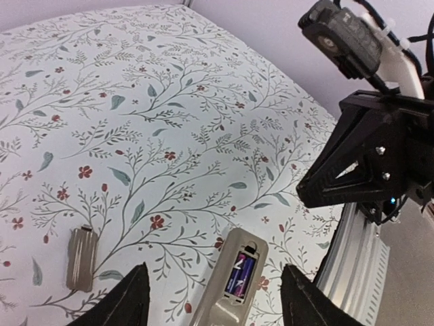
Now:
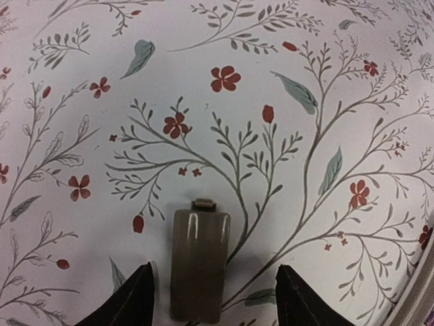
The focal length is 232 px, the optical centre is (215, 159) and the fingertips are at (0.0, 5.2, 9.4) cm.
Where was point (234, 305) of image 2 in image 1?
[93, 279]
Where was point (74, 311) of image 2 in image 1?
[12, 291]
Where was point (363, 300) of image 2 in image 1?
[175, 281]
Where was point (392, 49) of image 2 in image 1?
[192, 140]
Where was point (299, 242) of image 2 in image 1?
[122, 246]
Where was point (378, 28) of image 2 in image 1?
[184, 128]
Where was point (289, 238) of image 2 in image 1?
[116, 244]
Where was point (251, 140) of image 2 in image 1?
[96, 200]
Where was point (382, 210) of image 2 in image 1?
[175, 230]
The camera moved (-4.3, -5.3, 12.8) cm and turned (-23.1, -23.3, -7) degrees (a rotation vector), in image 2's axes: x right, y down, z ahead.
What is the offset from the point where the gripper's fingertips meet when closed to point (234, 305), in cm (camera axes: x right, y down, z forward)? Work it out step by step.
Match in image 1: (93, 279)
Lens distortion: noticeable, but triangulation still works here
Without the rotation = (93, 279) rotated by (23.1, 23.3, 7) degrees = (198, 162)
Parallax in y = 162 - 305 = -143 px
Pixels from centre = 162 - 159 = 3 px
Depth = (focal length * move down - pixels from centre * move ahead) / parallax = (232 * (-5.3) - 3 * 12.8) / (-143) = (-1229.6 - 38.4) / (-143) = -1268 / (-143) = 8.9 cm
Right of the camera ≈ 0.9 cm
Down from the camera ≈ 6.4 cm
Offset = (right, down, depth) - fingertips = (0.9, 6.4, 8.9) - (0.0, 5.2, 9.4) = (0.9, 1.2, -0.5) cm
If I closed now, would that point be between the fingertips? yes
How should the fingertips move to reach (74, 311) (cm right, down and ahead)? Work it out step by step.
Match in image 1: (12, 291)
Lens distortion: too large to triangulate
Estimated depth ≈ 8.9 cm
Right of the camera ≈ -7.4 cm
Down from the camera ≈ 8.0 cm
Offset = (right, down, depth) - fingertips = (-7.4, 8.0, 8.9) - (0.0, 5.2, 9.4) = (-7.4, 2.8, -0.5) cm
If I closed now, would that point be between the fingertips? no
